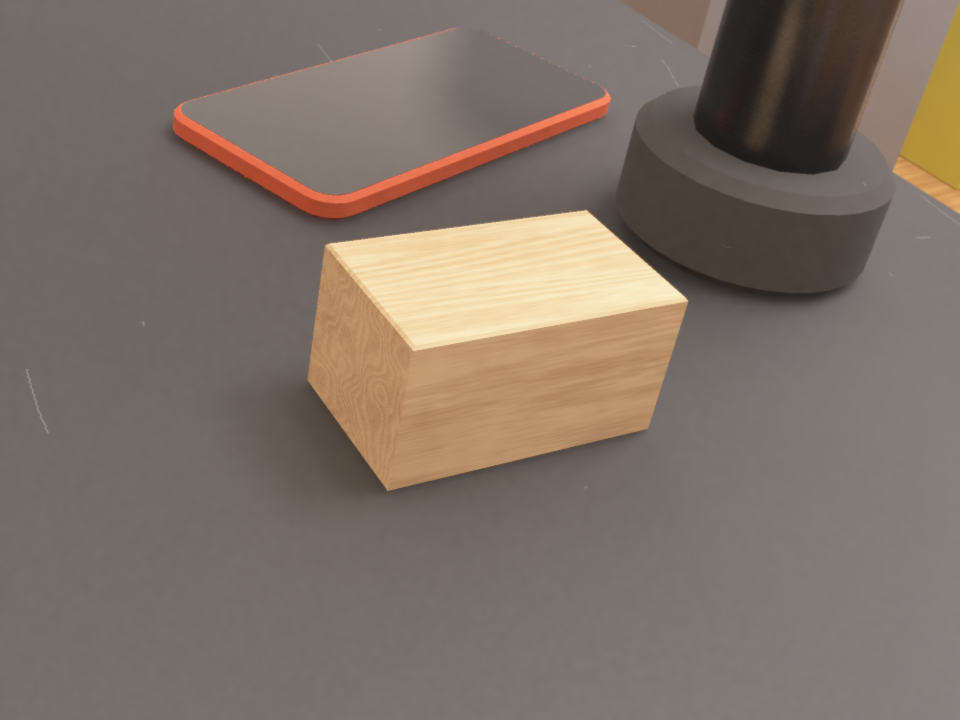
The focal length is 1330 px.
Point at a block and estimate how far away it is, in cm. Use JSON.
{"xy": [489, 343], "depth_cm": 28.8}
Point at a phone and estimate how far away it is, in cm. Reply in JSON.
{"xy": [388, 119], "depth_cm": 44.2}
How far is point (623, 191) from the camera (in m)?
0.42
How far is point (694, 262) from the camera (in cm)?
40.2
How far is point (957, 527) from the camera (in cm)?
32.7
